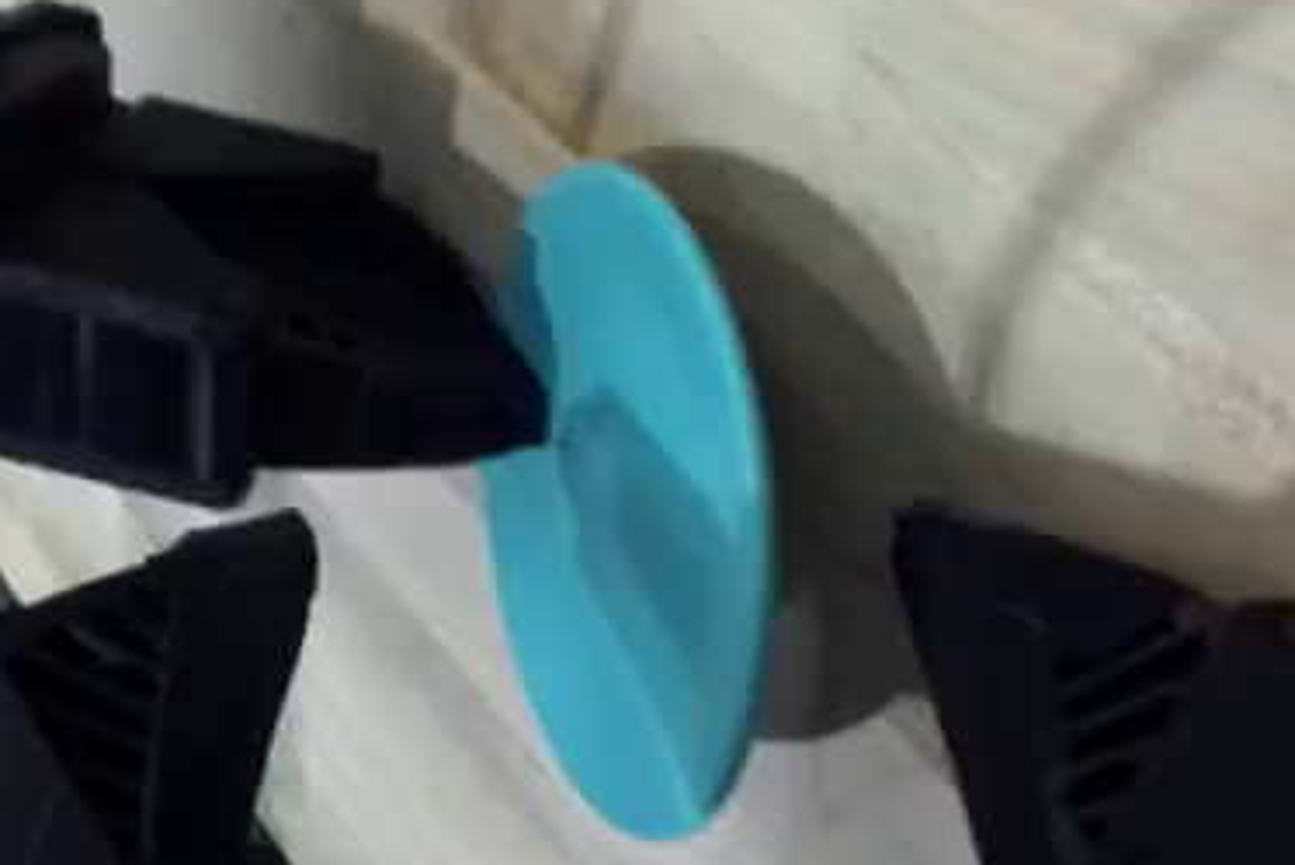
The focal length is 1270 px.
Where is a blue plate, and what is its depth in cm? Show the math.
Pixel: (630, 505)
Endpoints: (630, 171), (630, 831)
Span in pixels = 831 - 171 = 660 px
Physical span ~ 11.0 cm
Depth = focal length * physical span / span in pixels = 1270 * 11.0 / 660 = 21.2 cm
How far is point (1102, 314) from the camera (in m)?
0.174
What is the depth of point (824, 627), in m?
0.227
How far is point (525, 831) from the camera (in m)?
0.319
